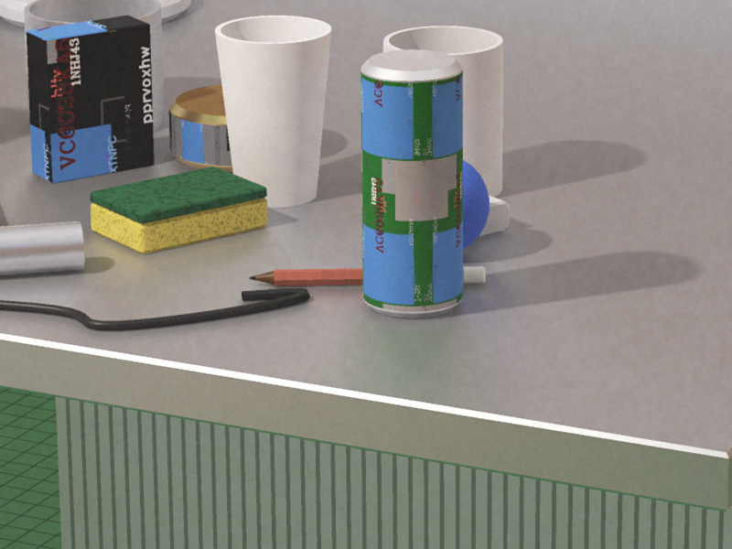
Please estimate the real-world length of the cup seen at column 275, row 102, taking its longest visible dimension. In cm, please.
Estimated 12 centimetres.
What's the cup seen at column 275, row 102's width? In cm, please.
It measures about 6 centimetres.
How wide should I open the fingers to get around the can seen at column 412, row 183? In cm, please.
I'd put it at 5 centimetres.
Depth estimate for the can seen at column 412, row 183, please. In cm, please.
Somewhere near 169 centimetres.
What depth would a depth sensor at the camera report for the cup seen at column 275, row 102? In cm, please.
That's 189 centimetres.
